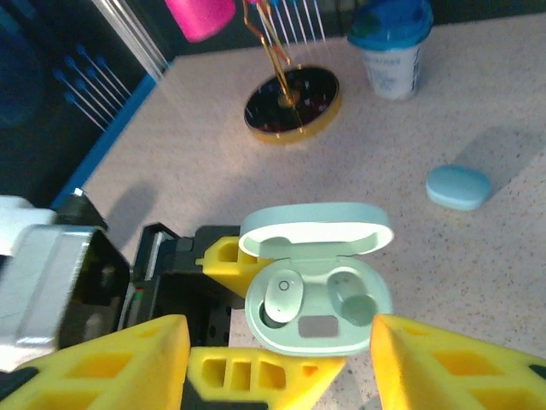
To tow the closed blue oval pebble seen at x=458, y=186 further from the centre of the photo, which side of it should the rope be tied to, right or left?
right

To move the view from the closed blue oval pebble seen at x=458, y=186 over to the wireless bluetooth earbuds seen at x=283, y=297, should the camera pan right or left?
left

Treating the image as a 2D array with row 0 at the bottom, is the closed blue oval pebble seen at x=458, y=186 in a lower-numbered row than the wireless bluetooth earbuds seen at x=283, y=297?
no

